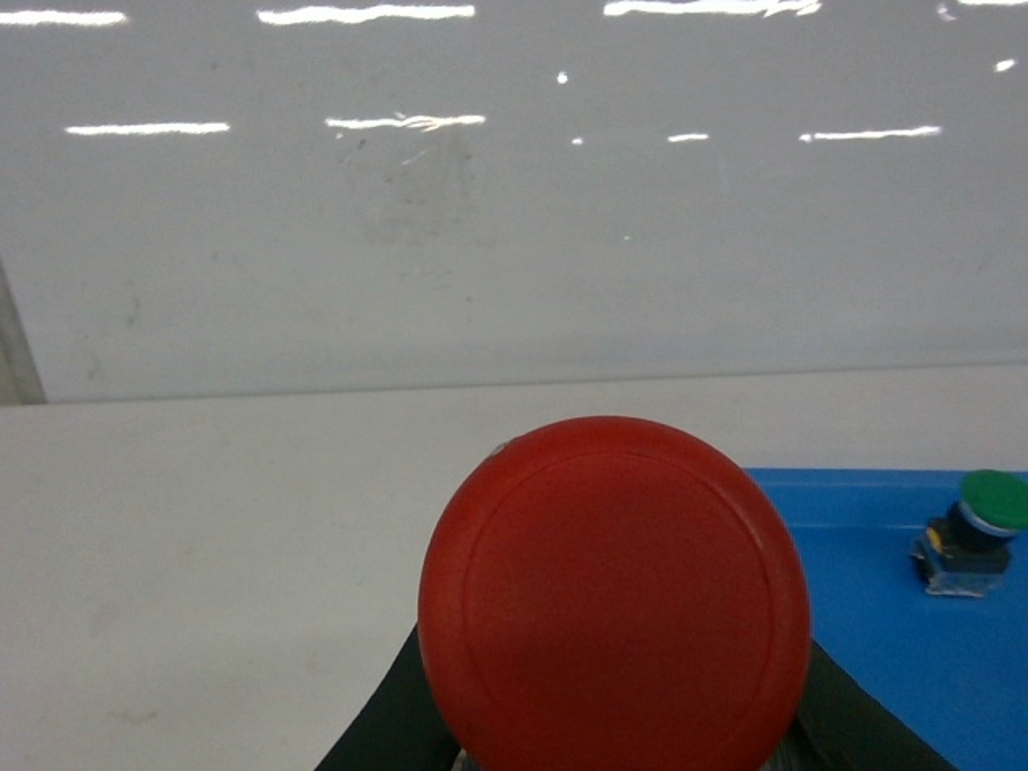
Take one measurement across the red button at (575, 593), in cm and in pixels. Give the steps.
Actual size ~ 3.8 cm
Endpoints: (420, 593), (808, 593)
Apparent size = 808 - 420 = 388 px
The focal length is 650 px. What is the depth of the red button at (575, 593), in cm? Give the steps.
Depth = focal length * actual size / apparent size = 650 * 3.8 / 388 = 6.4 cm
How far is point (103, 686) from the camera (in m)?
0.347
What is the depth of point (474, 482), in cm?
6.7
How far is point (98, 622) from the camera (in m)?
0.375
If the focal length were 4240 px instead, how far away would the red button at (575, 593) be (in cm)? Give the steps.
Depth = focal length * actual size / apparent size = 4240 * 3.8 / 388 = 41.5 cm
